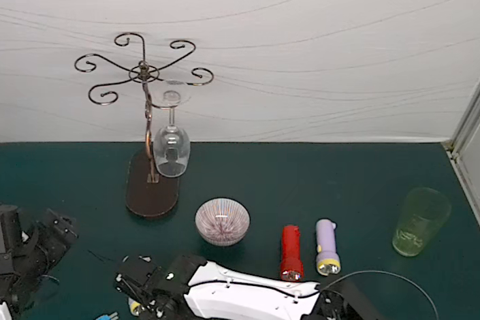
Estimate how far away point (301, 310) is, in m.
0.57
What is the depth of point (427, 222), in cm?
95.9
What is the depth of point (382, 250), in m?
1.05
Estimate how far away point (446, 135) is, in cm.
125.8
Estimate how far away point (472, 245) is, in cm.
106.4
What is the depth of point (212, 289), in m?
0.65
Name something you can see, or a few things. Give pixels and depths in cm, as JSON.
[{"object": "dark metal cup stand", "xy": [149, 76], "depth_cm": 92.1}, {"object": "clear wine glass", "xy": [170, 143], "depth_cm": 90.8}, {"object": "green translucent cup", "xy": [426, 207], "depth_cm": 98.4}]
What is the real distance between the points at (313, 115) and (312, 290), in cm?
71.2
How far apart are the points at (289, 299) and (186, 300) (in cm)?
14.7
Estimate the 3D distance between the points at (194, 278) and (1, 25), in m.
0.69
